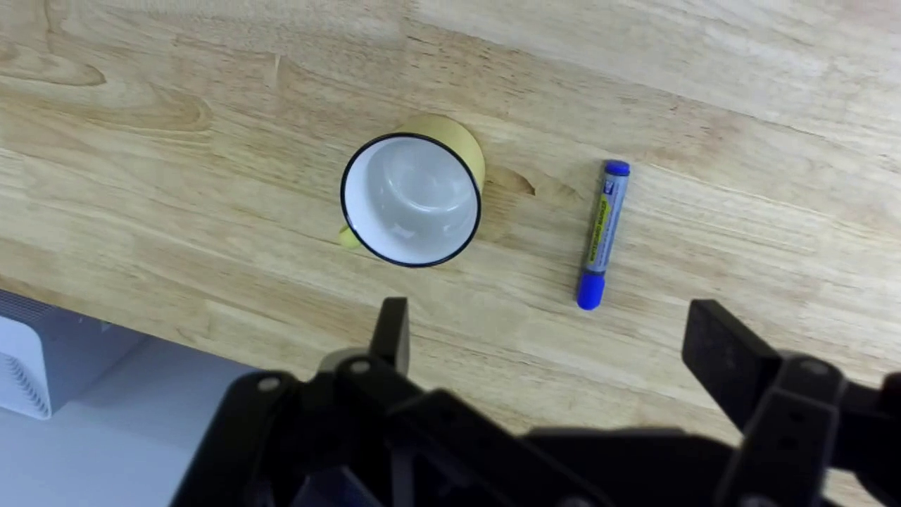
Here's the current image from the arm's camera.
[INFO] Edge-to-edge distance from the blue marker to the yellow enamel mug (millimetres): 88
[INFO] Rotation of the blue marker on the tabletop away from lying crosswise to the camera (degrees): 87
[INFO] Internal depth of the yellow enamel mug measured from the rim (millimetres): 81
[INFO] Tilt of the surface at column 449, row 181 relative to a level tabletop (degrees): 3
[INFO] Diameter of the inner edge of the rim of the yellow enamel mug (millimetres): 88
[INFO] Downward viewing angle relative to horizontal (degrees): 62
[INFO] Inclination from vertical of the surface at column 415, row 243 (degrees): 0
